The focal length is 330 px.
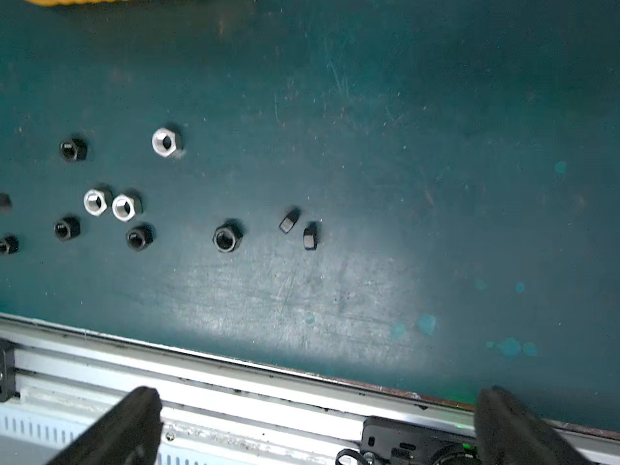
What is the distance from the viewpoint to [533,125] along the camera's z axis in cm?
27.1

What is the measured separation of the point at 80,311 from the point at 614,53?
54.9 cm

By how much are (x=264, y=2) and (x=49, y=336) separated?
404mm

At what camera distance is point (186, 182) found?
32.5cm

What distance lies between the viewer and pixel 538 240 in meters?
0.284

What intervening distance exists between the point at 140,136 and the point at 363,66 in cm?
22.4

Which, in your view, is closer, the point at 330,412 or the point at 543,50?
the point at 543,50

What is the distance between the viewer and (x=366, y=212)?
0.993ft

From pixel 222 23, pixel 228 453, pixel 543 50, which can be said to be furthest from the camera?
pixel 228 453

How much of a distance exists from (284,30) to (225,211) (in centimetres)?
16.4

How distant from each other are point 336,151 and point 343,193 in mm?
36

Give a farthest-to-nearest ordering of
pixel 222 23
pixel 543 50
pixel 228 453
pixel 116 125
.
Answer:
1. pixel 228 453
2. pixel 116 125
3. pixel 222 23
4. pixel 543 50

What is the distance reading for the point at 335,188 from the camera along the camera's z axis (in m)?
0.303

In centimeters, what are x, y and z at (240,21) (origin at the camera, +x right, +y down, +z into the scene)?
(-6.3, -17.9, 29.4)

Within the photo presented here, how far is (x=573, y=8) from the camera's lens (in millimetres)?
254

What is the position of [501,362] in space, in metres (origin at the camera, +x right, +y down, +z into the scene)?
(0.175, 0.111, 0.305)

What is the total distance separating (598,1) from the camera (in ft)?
0.823

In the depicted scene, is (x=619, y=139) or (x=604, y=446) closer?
(x=619, y=139)

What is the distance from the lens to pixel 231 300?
33.6cm

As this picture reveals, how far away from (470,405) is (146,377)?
334 mm

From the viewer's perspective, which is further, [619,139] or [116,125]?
[116,125]

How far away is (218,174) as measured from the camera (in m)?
0.319

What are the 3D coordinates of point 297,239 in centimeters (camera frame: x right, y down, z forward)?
(-1.2, 0.5, 31.7)
